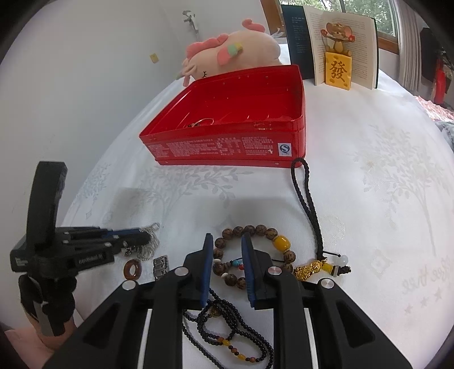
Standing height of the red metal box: 6.7 cm.
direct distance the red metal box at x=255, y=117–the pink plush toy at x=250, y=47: 25.7 cm.
